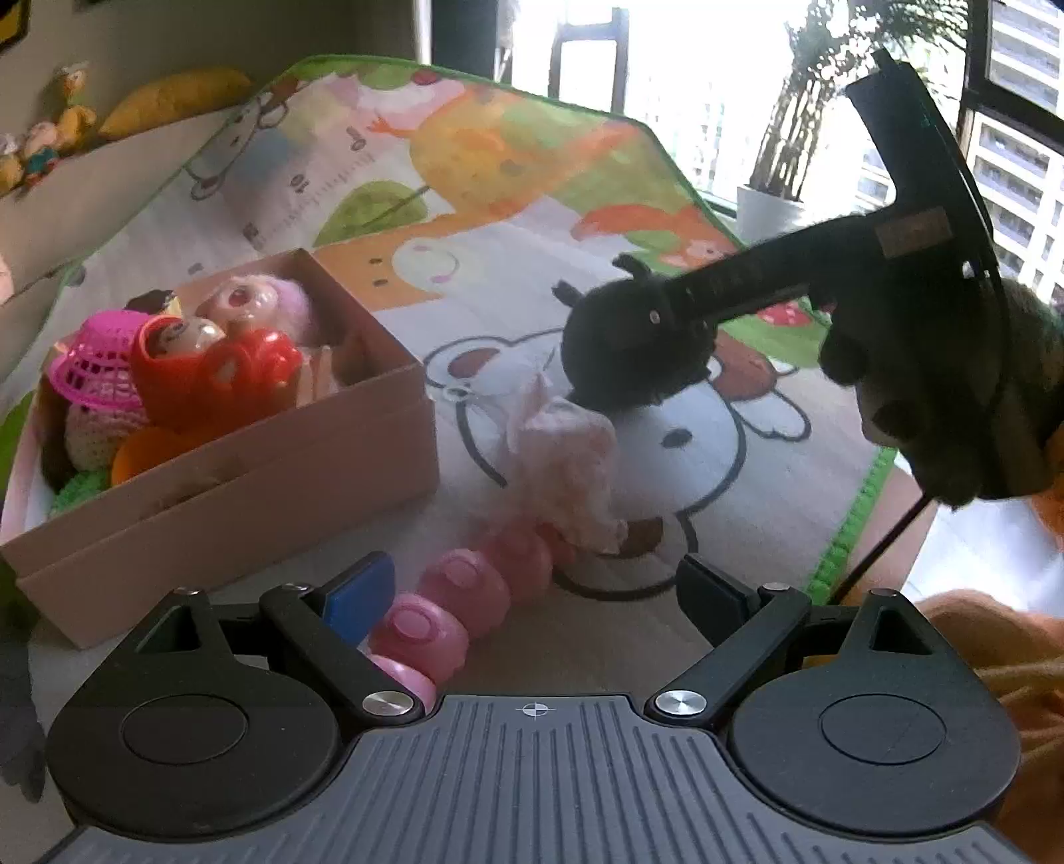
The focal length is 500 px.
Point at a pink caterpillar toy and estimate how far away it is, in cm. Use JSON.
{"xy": [419, 643], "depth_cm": 14.3}
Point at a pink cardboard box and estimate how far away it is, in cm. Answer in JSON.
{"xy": [293, 478], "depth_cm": 17.3}
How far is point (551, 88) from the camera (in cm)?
281.0
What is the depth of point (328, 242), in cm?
57.8
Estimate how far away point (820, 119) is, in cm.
138.3
